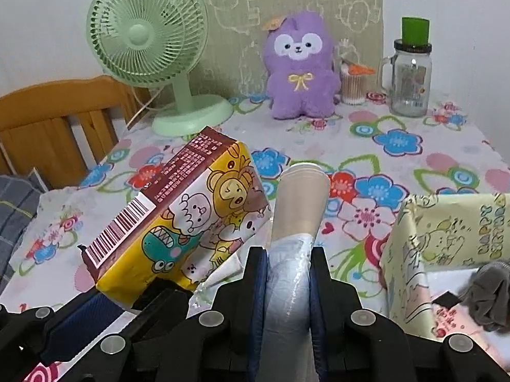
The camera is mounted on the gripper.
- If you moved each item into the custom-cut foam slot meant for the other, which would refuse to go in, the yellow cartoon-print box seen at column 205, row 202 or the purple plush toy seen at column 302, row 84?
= the purple plush toy
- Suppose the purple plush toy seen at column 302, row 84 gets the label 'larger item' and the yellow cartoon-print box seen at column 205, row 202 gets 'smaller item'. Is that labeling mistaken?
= no
